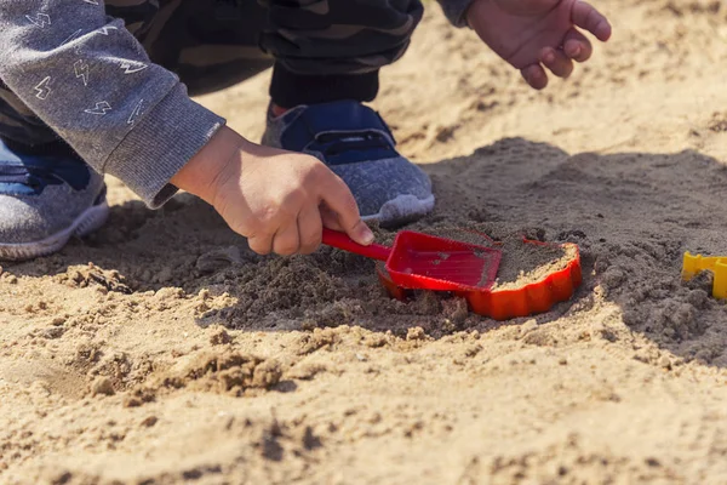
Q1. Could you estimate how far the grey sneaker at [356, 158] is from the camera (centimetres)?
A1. The z-distance from the camera to the grey sneaker at [356, 158] is 100.7 cm.

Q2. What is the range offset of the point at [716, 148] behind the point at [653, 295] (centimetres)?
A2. The difference in camera distance, the point at [716, 148] minus the point at [653, 295], is 26.4 cm.

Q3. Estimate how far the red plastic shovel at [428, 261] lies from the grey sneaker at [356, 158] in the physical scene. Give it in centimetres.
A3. The grey sneaker at [356, 158] and the red plastic shovel at [428, 261] are 15.8 cm apart.

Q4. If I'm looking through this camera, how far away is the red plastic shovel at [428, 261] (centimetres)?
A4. The camera sees the red plastic shovel at [428, 261] at a depth of 87.3 cm.

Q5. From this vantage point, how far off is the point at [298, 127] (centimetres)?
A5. From the viewpoint of this photo, the point at [298, 127] is 104.8 cm away.

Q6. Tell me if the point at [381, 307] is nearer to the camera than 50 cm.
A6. no

